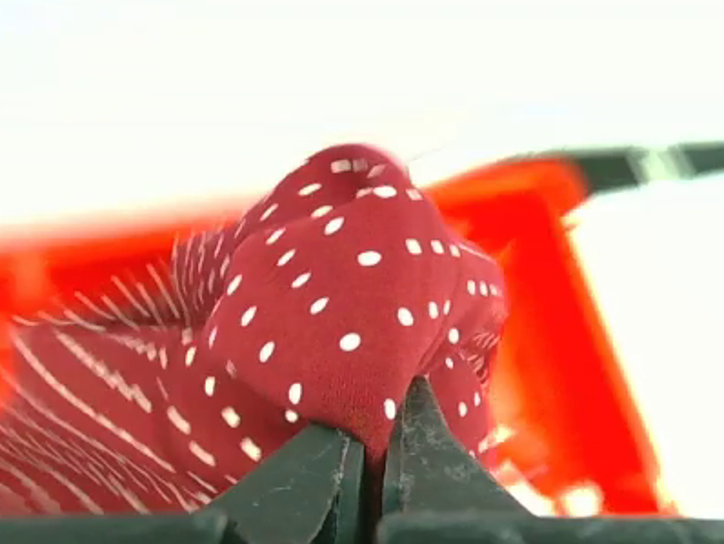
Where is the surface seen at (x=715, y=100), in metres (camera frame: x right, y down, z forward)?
(0.287, -0.139, 0.561)

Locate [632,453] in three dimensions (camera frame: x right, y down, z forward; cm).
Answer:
(15.8, 10.6, 40.0)

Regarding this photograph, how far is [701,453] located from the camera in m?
0.479

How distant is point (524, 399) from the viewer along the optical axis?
476mm

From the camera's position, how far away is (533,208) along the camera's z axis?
47.0cm

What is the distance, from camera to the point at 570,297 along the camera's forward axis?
0.445 metres

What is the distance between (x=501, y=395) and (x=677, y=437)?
13.3cm

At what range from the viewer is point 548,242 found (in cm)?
46.2

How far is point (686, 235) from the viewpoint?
1.860 feet

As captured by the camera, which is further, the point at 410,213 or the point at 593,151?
the point at 593,151

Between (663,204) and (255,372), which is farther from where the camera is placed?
(663,204)

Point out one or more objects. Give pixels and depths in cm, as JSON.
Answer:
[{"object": "red tray", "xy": [601, 352], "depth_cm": 42.2}]

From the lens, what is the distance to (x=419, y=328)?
0.403 ft

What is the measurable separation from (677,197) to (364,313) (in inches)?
21.24

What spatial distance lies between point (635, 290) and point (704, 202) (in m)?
0.119

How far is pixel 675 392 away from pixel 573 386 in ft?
0.354

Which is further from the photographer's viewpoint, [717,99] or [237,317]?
[717,99]

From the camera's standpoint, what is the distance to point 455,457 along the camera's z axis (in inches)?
3.64
